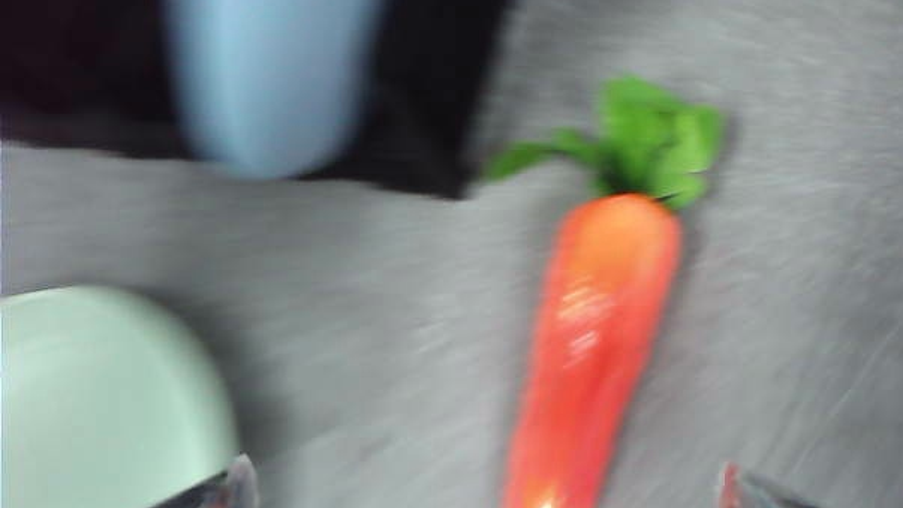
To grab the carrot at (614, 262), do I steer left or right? right
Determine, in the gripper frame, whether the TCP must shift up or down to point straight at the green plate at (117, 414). down
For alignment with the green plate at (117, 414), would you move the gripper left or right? left
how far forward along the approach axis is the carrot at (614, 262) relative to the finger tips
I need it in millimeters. ~96 millimeters
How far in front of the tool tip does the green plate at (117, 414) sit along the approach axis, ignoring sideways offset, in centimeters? ~14.3 centimeters
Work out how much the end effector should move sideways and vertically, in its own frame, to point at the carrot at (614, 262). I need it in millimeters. right 40 millimeters, up 21 millimeters
